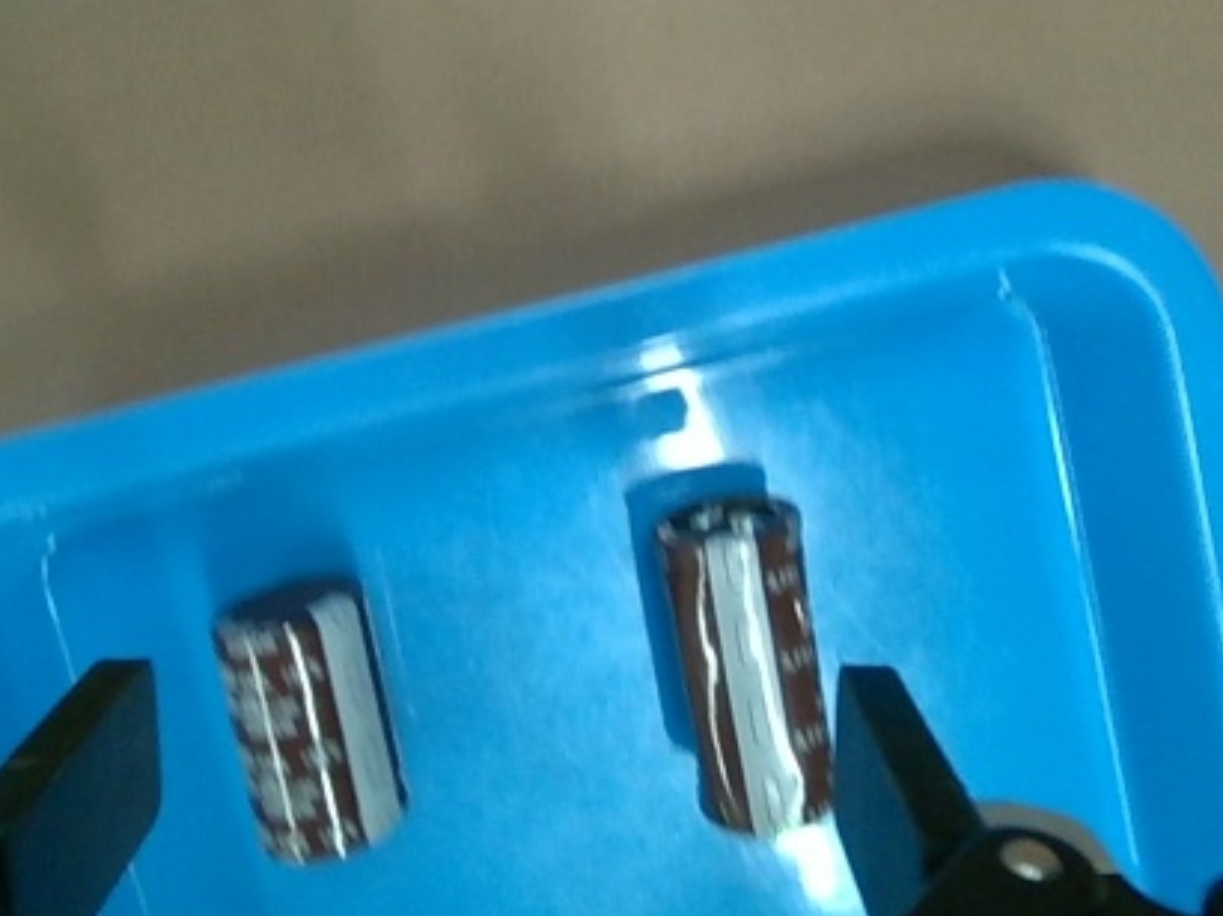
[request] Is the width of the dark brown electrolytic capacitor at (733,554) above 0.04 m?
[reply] No
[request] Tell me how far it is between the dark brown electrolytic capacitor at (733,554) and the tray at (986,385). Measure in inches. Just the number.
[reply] 2.8
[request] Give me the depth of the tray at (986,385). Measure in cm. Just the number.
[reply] 24.6
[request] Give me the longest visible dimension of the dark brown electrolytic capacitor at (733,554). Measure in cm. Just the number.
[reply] 6.4
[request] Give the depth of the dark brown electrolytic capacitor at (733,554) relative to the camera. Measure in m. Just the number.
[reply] 0.215
